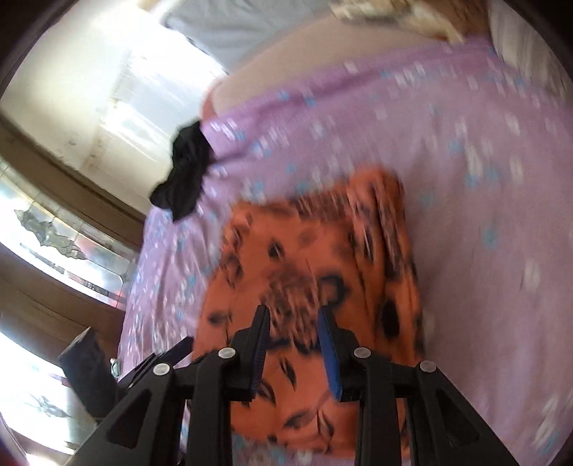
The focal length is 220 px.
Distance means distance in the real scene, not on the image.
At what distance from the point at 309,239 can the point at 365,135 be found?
0.217 meters

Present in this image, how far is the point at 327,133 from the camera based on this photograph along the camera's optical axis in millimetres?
358

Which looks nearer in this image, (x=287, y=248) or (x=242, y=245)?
(x=287, y=248)

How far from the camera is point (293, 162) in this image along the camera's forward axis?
381mm

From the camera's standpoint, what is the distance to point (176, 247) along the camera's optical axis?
544 mm

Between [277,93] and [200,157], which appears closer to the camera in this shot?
[277,93]

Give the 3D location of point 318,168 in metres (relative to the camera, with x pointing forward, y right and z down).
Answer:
(0.329, 0.046, -0.132)

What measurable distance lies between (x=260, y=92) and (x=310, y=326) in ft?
1.748

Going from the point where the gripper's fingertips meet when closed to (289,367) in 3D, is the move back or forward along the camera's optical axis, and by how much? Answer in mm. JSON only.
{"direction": "forward", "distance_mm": 24}

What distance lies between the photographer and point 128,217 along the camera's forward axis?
1.076 metres

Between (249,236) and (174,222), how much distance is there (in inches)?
19.26

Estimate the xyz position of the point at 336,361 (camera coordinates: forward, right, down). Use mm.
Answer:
(77, 18, 43)

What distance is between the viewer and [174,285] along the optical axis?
0.455 metres

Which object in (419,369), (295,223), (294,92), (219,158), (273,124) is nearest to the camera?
(419,369)

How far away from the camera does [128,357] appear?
0.494 meters

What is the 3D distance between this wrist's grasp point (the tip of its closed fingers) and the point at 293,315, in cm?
4.6

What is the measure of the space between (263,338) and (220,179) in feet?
1.753

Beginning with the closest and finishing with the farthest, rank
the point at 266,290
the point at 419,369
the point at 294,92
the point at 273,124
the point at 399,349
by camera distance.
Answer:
the point at 419,369 → the point at 399,349 → the point at 266,290 → the point at 294,92 → the point at 273,124

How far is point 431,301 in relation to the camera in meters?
0.158

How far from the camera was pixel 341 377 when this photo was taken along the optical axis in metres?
0.071

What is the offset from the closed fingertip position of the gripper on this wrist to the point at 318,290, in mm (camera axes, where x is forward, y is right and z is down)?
(40, 21, -7)

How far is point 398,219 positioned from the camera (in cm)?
16.6

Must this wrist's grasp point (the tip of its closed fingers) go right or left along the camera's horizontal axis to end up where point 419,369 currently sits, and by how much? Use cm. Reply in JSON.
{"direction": "right", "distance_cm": 4.9}

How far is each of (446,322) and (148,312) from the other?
2.100ft

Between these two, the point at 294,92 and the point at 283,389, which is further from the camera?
the point at 294,92

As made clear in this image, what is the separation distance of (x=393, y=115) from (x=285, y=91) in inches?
10.68

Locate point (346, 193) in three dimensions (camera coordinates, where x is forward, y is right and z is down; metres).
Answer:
(0.209, 0.056, -0.058)
